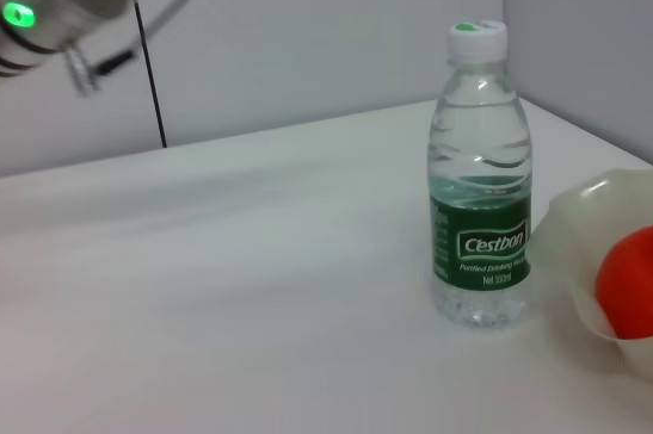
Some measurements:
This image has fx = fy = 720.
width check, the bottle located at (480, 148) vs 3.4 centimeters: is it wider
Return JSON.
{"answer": true}

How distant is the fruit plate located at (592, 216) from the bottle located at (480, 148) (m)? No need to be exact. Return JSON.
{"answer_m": 0.13}

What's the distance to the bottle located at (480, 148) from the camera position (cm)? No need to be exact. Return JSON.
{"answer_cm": 38}

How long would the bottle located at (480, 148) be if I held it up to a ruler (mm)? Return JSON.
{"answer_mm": 180}

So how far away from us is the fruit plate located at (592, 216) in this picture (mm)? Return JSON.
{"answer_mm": 467}

